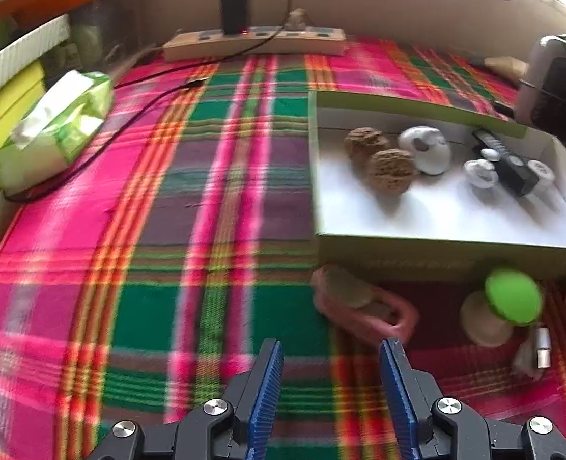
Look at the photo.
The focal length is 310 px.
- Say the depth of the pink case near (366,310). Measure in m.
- Somewhere near 0.129 metres.
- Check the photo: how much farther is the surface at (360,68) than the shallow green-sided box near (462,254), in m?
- By about 0.221 metres.
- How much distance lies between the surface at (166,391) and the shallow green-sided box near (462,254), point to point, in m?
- Around 0.151 metres, point to point.
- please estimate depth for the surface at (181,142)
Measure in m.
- That's 0.240 metres.
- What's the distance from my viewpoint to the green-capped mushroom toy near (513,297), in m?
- I'd estimate 0.113 metres.
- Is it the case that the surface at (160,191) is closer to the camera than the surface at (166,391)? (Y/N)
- N
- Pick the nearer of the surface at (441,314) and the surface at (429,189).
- The surface at (441,314) is closest.
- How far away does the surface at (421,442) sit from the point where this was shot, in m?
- Looks like 0.059 metres.
